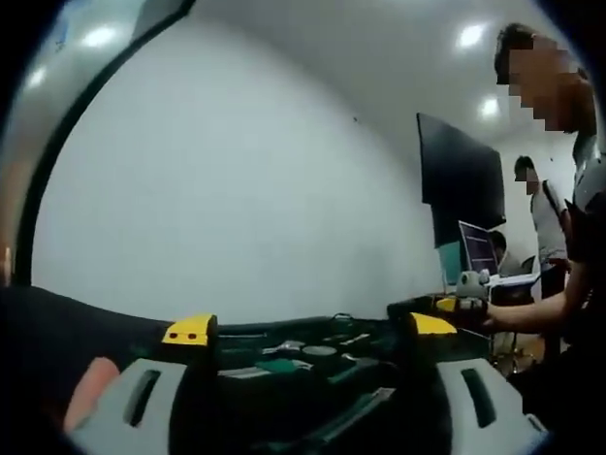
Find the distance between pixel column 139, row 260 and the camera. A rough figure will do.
18 inches

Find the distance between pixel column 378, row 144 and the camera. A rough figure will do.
68 inches

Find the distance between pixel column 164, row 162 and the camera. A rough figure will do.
22 inches

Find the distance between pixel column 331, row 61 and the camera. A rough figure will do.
48 inches

